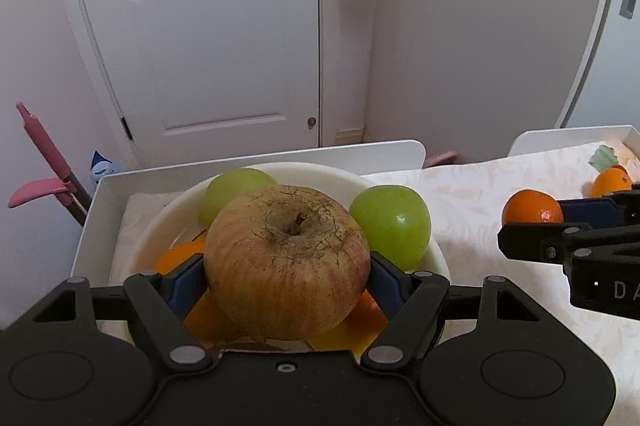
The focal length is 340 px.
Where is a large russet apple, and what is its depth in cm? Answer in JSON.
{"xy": [287, 263], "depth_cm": 11.6}
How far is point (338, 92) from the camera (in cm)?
125.2
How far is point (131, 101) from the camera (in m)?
1.146
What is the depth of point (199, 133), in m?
1.303
